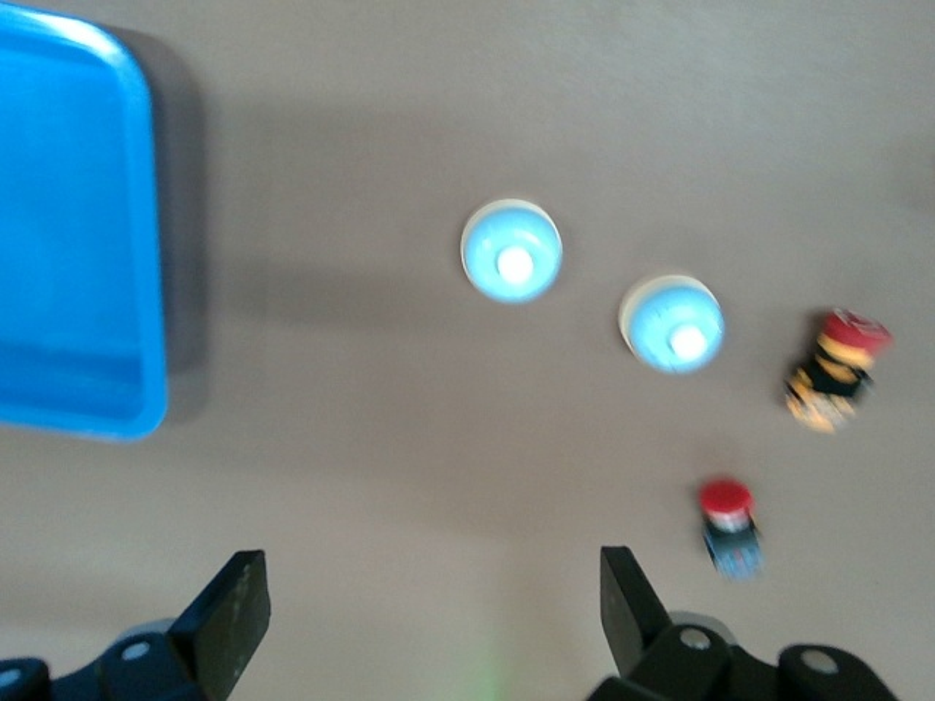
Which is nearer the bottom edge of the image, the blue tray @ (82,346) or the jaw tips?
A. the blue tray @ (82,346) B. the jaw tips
B
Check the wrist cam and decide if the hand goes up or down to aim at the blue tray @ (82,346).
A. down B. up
B
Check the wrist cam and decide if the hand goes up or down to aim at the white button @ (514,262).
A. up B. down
A
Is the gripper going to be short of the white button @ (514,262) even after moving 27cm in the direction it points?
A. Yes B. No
B
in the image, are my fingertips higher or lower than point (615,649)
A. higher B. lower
A
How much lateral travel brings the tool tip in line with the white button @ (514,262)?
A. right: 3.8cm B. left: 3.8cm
A
